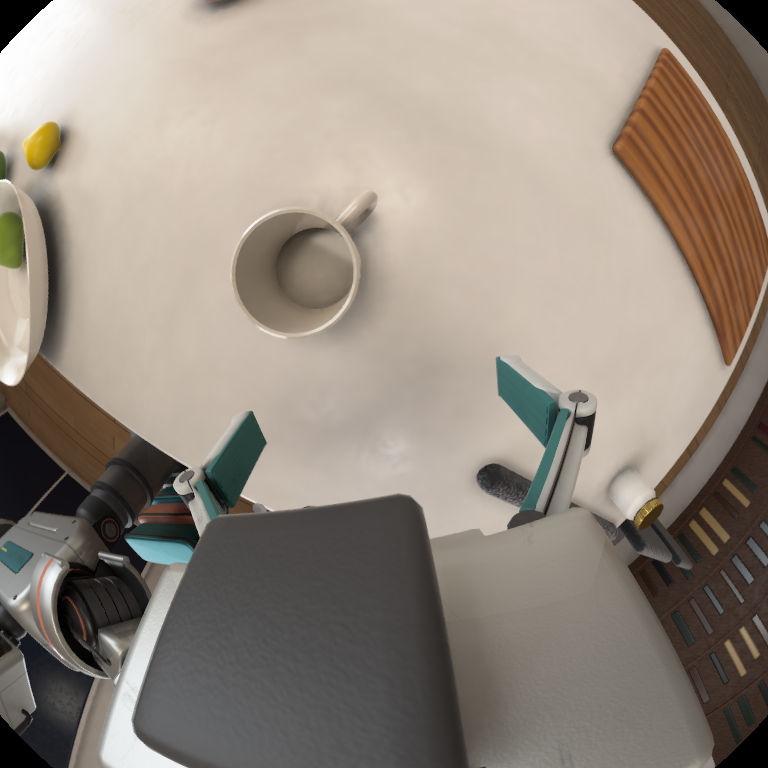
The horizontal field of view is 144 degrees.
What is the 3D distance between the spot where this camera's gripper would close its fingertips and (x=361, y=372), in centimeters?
14.7

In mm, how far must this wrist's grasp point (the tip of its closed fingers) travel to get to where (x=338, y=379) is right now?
153

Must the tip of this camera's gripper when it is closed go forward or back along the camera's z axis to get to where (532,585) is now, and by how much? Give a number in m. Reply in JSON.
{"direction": "back", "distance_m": 0.136}

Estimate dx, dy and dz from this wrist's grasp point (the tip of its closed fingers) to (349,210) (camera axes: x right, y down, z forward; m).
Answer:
(-0.017, -0.126, 0.007)

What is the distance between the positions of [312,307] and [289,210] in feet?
0.40

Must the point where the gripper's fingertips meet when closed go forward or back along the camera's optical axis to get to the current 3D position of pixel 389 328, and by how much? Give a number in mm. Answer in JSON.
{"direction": "forward", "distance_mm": 127}

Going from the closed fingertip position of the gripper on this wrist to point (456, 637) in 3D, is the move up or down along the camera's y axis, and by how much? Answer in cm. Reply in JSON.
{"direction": "down", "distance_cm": 2.5}

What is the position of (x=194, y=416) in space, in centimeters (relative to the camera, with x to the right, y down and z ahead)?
(-23.6, 4.1, 33.0)

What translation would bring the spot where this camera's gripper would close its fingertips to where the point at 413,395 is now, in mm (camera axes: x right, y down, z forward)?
(37, 2, 157)

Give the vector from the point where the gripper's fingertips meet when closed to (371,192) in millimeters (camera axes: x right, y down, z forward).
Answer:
(-3, -143, 10)

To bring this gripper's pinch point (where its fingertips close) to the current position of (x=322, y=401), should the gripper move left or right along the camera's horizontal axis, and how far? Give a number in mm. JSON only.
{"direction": "left", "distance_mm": 62}

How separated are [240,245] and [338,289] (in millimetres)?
115

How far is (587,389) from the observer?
13.29 inches

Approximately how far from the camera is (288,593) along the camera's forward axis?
0.96 inches

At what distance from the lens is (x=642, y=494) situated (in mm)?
346

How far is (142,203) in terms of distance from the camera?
22.3cm

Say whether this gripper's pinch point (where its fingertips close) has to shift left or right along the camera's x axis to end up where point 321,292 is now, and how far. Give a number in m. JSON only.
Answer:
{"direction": "left", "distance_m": 0.054}

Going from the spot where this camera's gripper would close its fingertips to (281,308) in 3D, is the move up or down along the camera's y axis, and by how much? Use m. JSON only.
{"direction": "up", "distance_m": 0.075}

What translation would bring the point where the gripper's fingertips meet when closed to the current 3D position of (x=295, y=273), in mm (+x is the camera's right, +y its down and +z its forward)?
(-78, -115, 95)

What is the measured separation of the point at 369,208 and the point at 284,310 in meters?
0.11
